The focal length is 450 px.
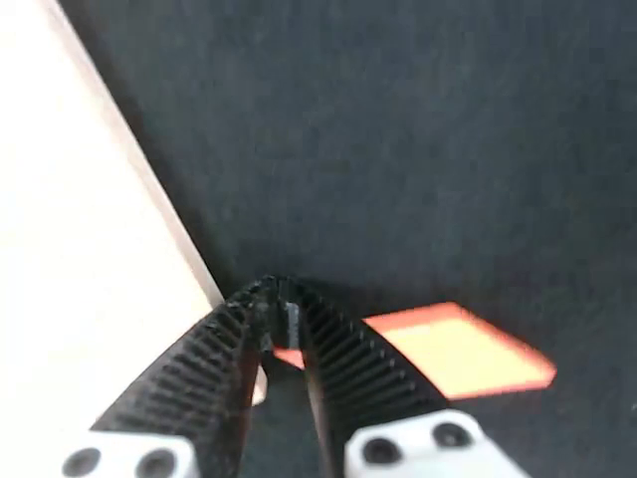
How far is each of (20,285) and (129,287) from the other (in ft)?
0.088

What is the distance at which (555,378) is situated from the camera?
0.132 metres

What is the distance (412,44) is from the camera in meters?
0.092

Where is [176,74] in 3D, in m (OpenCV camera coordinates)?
(-0.028, -0.032, 0.093)

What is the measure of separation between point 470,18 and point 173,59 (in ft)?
0.197

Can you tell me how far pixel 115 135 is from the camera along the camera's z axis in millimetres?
97

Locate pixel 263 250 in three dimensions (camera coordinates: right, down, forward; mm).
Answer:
(-12, 4, 111)

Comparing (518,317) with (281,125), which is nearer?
(281,125)

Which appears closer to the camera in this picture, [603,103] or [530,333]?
[603,103]

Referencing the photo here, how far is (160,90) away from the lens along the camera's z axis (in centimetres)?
9.4

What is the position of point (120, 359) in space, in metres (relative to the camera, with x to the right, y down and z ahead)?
(-0.052, 0.035, 0.124)

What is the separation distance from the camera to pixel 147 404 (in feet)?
0.281

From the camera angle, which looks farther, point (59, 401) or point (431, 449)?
point (59, 401)

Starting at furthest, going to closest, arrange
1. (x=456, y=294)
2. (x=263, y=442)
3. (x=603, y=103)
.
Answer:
(x=263, y=442)
(x=456, y=294)
(x=603, y=103)

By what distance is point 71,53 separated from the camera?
0.295ft

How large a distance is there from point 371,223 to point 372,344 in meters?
0.028

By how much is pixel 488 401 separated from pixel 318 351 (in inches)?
2.55

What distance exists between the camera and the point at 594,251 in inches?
4.48

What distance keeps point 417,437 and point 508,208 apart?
5.9 cm

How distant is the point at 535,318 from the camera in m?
0.122

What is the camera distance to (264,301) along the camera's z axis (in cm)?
11.2

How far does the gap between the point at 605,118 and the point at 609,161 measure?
1.1cm

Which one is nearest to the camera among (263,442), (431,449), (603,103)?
(431,449)
